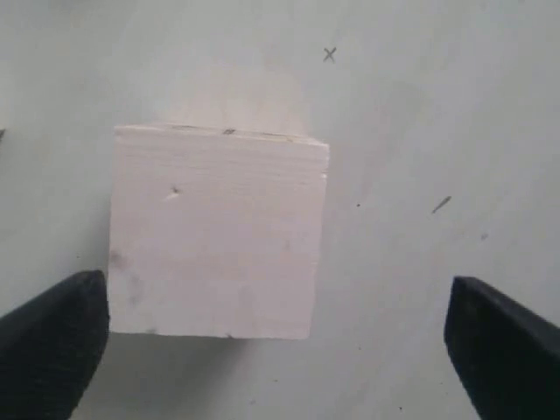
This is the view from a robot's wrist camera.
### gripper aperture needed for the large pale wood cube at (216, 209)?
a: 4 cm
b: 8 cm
b: 8 cm

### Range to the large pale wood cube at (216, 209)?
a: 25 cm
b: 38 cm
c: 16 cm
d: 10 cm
c: 16 cm

